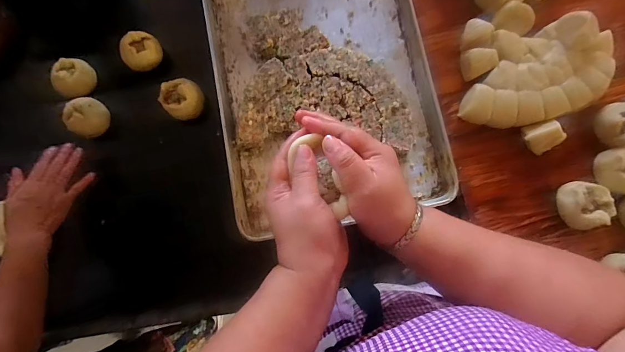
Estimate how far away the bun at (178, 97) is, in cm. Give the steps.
Edges: (157, 99), (205, 99)
Physical size ≈ 9.2 cm
Apparent size = 205 - 157 = 48 px
Focal length ≈ 330 px
Depth = focal length · physical size / apparent size = 330 · 9.2 / 48 = 63.2 cm
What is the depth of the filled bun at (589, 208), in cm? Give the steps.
Edges: (556, 206), (615, 206)
Physical size ≈ 10.1 cm
Apparent size = 615 - 556 = 59 px
Depth = focal length · physical size / apparent size = 330 · 10.1 / 59 = 56.5 cm
